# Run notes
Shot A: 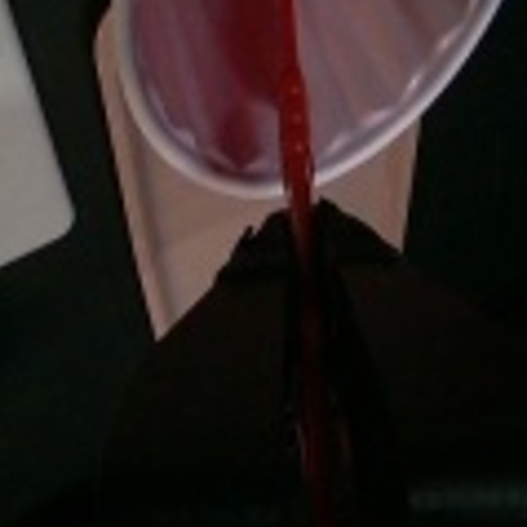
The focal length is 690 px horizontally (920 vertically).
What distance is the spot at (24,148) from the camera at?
About 277 mm

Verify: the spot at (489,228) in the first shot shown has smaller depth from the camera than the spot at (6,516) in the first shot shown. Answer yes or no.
No

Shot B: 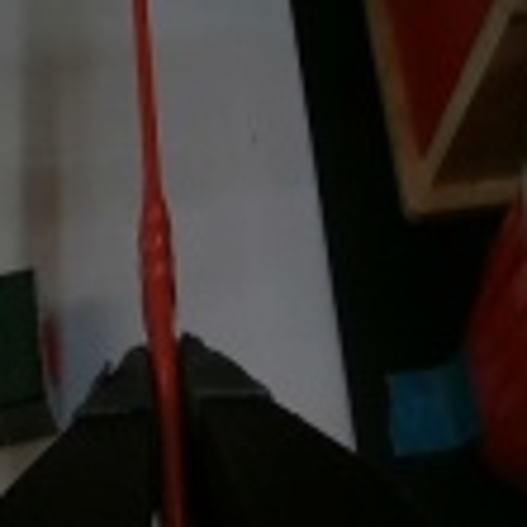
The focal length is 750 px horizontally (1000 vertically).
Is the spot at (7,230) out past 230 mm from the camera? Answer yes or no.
Yes

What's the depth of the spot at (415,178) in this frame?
About 312 mm

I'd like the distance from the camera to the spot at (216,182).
About 317 mm

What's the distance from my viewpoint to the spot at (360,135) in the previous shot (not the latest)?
About 186 mm

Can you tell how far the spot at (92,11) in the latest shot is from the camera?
About 339 mm

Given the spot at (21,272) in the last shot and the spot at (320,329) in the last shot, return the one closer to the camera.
The spot at (21,272) in the last shot

